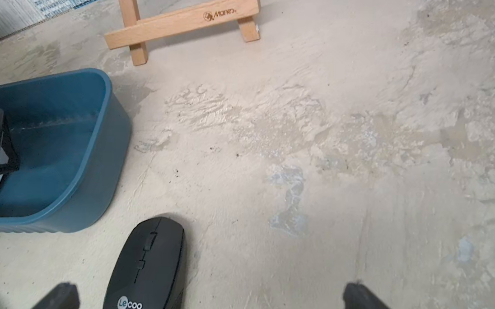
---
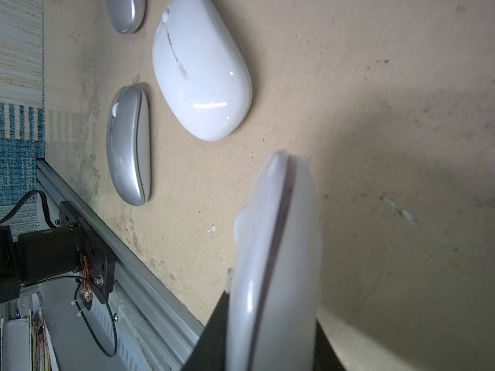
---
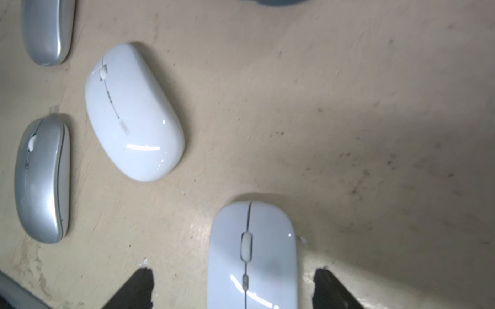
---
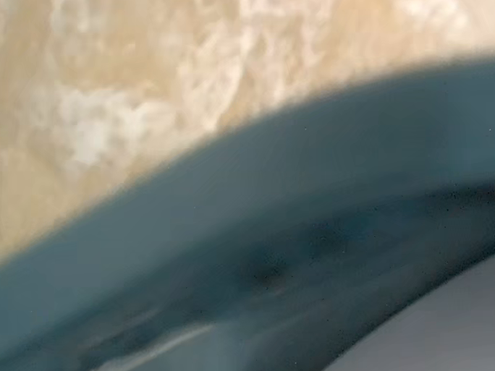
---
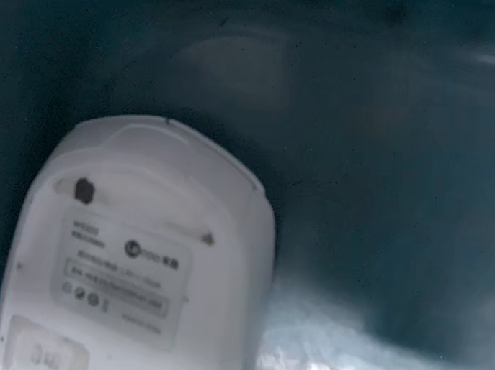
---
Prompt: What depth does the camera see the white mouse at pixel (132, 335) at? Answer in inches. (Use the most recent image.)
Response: 3.6

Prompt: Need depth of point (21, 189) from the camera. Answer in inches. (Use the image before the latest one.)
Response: 4.7

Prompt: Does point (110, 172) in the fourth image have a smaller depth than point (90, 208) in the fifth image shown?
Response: No.

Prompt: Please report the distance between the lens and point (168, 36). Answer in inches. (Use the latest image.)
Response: 4.0

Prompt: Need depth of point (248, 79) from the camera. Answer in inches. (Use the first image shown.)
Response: 13.5

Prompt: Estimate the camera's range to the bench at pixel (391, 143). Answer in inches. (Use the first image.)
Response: 10.8

